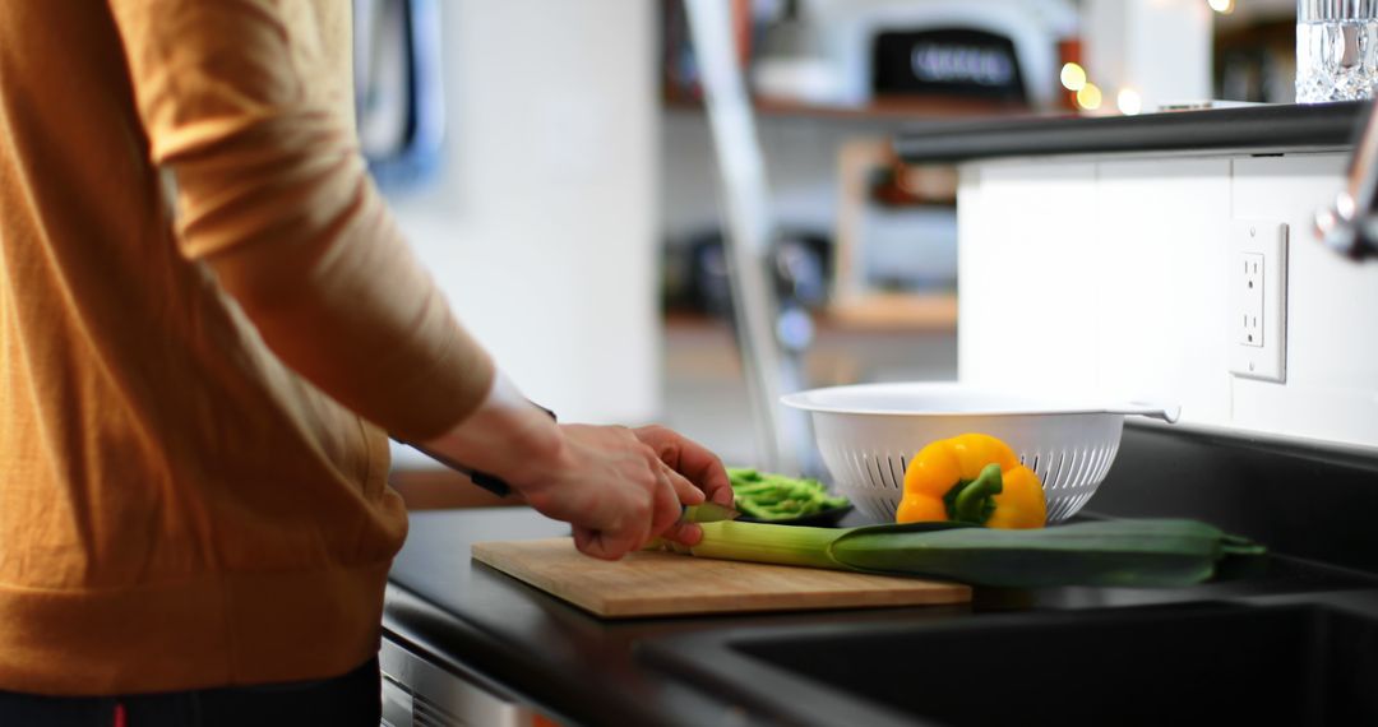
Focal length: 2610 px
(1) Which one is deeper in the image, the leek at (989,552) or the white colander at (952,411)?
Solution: The white colander.
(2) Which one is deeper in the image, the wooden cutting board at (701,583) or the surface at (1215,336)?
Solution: The surface at (1215,336).
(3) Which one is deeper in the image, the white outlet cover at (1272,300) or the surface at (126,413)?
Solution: The white outlet cover at (1272,300).
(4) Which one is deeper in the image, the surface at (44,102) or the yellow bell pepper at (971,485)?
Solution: The yellow bell pepper at (971,485).
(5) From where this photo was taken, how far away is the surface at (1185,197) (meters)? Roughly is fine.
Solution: 2.01 m.
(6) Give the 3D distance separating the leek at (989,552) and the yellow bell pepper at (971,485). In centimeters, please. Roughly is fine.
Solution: 12 cm.
